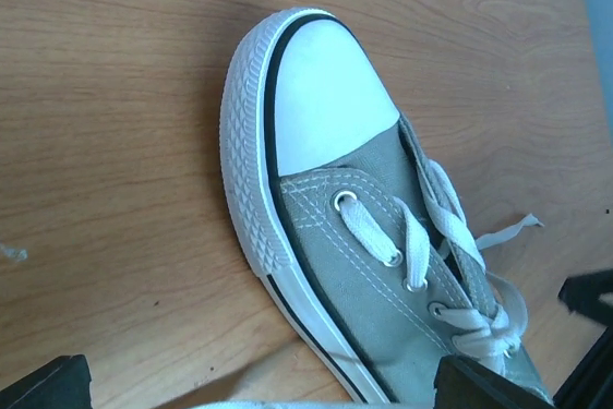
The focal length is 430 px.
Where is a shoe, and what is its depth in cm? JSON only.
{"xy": [357, 240], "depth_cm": 16.4}
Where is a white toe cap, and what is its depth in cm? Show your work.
Location: (333, 104)
Edge pixels: (284, 47), (345, 154)
Span in the image = sqrt((345 - 284)**2 + (154 - 47)**2) = 123 px
Physical span ~ 4.4 cm
Depth = focal length * physical span / span in the image = 430 * 4.4 / 123 = 15.4 cm
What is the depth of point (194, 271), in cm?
16.1
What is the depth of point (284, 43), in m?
0.151
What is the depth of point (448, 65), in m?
0.295
